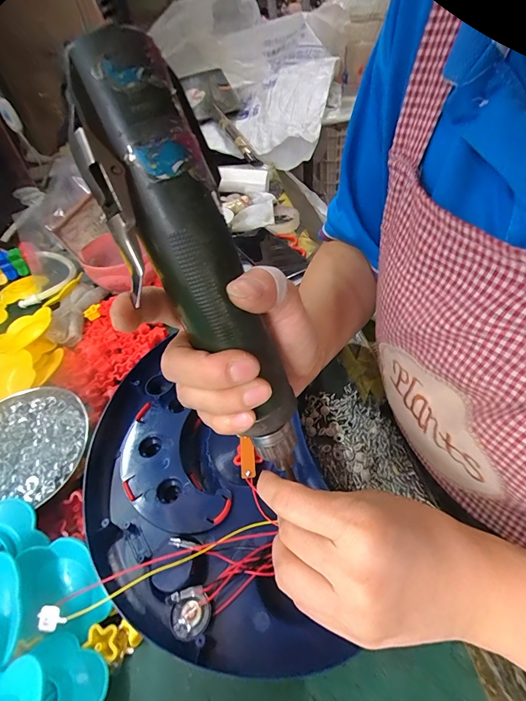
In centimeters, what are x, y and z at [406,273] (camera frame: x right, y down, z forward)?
(9.1, -4.9, 21.7)

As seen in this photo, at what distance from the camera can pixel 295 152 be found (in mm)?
789

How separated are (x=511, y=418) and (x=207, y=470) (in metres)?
0.24

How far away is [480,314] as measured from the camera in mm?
169

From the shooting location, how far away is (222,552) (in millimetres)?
251

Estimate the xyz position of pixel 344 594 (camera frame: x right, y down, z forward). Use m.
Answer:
(0.037, 0.110, 0.154)

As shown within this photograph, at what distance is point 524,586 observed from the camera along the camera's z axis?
6.23 inches

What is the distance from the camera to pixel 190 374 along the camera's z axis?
0.16 m

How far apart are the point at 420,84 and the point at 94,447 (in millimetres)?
365

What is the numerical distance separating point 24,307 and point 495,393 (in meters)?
0.61

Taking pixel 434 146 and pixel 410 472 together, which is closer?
pixel 434 146

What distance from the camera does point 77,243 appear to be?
1.914ft

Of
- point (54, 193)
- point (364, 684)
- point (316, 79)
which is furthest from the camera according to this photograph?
point (316, 79)

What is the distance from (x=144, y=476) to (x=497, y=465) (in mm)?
262

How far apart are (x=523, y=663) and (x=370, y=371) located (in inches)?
10.68

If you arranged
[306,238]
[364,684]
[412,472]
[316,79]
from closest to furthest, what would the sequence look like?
1. [364,684]
2. [412,472]
3. [306,238]
4. [316,79]

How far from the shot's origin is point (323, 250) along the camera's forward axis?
0.35 metres

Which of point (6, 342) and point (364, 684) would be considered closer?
point (364, 684)

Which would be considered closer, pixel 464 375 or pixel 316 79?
pixel 464 375

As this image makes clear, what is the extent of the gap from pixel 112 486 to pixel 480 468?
282 millimetres

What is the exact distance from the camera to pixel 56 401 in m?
0.35

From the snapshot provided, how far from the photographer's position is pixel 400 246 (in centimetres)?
22.1

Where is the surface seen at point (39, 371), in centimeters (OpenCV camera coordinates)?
(-26.5, 2.5, 40.5)
